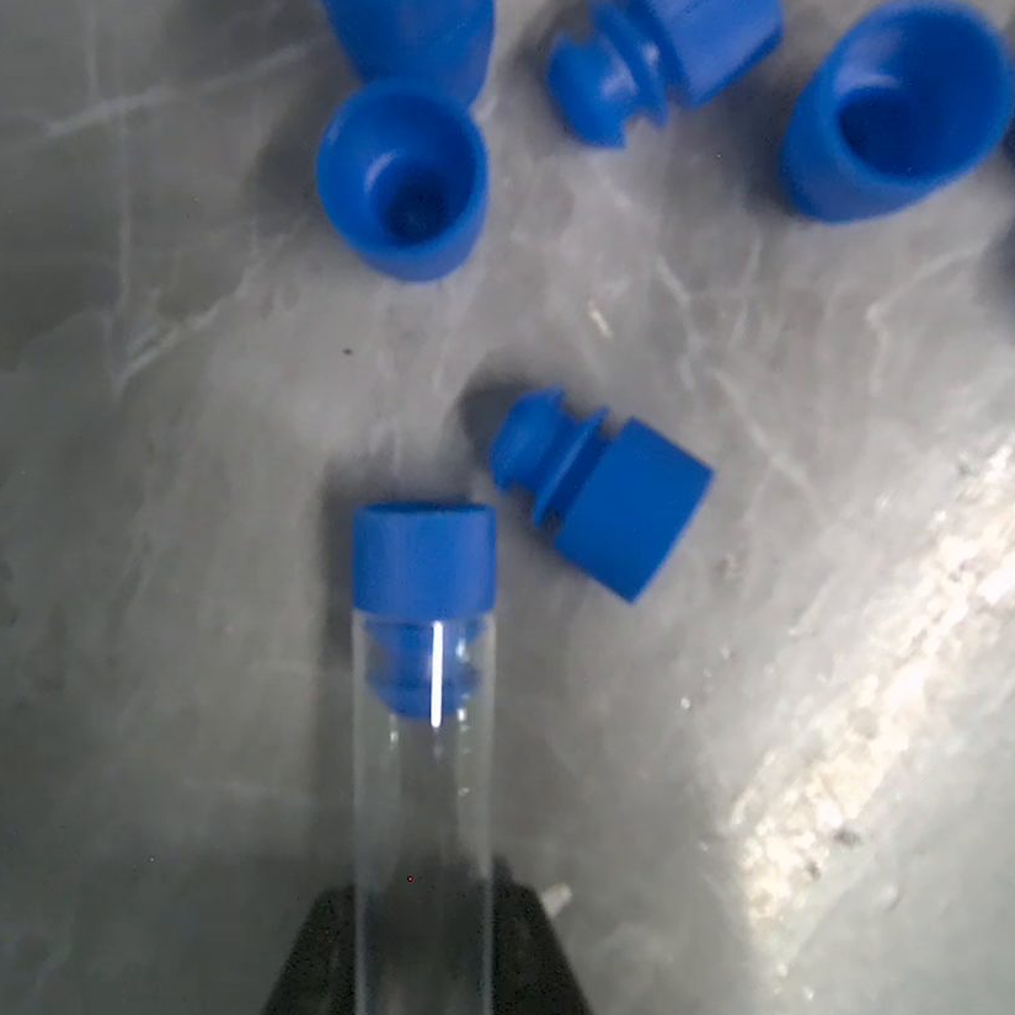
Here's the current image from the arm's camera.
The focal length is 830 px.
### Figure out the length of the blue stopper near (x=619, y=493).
That's around 0.020 m.

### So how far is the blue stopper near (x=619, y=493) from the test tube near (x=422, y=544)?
approx 0.021 m

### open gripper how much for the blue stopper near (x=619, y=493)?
It measures about 0.013 m.

